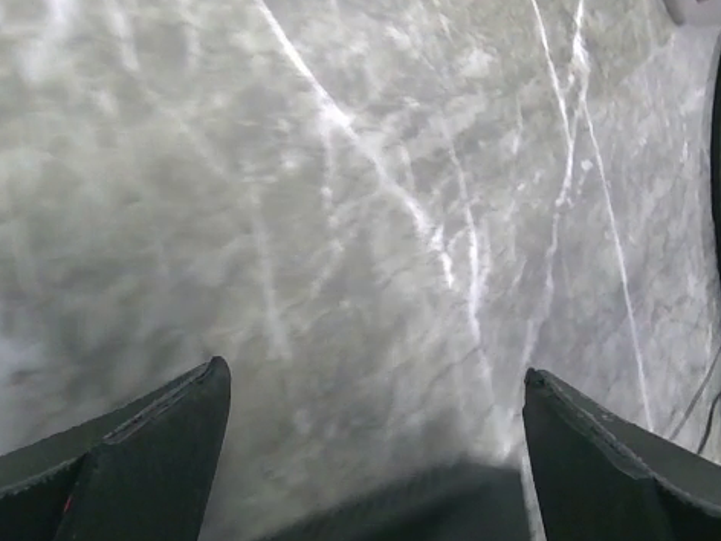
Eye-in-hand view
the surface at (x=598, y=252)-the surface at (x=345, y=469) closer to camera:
surface at (x=345, y=469)
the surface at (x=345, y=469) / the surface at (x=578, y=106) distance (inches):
7.8
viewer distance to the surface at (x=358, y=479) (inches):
6.9
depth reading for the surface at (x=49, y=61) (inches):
5.7
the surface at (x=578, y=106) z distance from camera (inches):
10.8
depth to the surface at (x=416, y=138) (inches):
8.3
